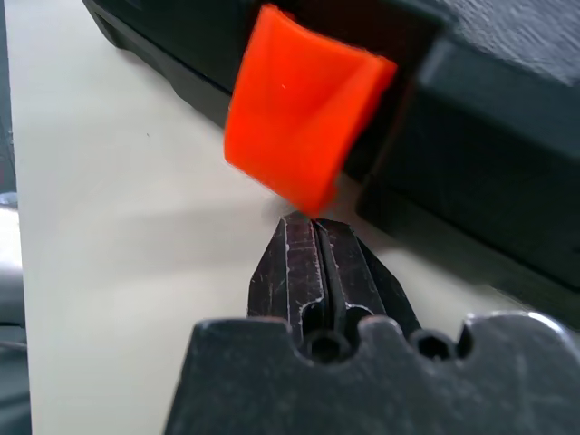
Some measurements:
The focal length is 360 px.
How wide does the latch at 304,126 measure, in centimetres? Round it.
3 cm.
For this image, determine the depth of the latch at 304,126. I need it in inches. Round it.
3 in.
